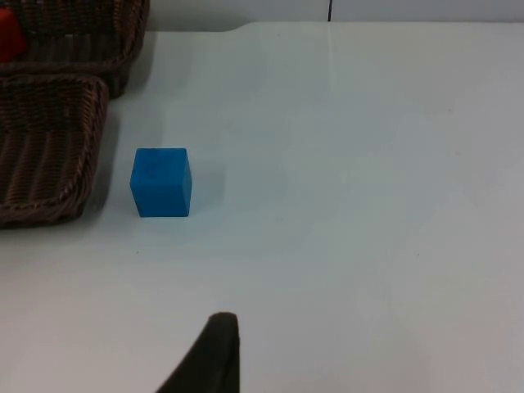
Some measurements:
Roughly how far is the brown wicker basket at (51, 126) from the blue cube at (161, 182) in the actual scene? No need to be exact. 188 millimetres
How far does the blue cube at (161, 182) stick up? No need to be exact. 50 millimetres
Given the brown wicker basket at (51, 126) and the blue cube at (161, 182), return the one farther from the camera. the brown wicker basket
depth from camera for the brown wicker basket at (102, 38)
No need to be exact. 680 millimetres
